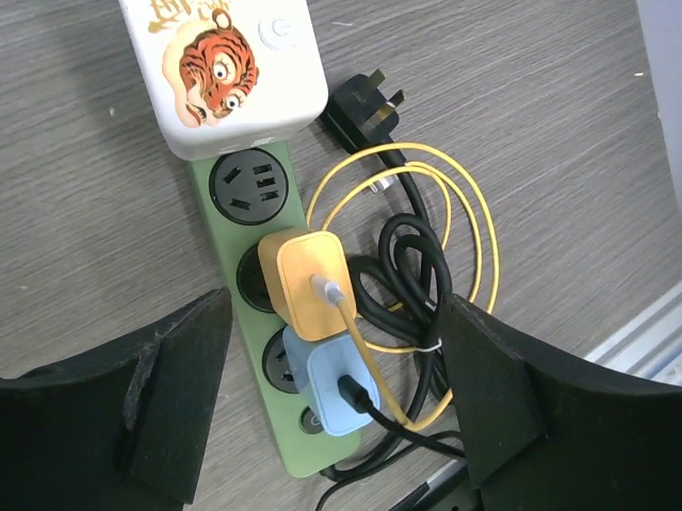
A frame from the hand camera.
Horizontally, the socket located at 249,181 is offset from the gripper to the left.
Relative to the camera, the white adapter located at 232,71 sits at a depth of 0.129m.
Looking down the gripper's axis, the fingertips are behind the socket located at 249,181 by 0.067m.
To line up with the white adapter located at 232,71, the gripper must shift left.
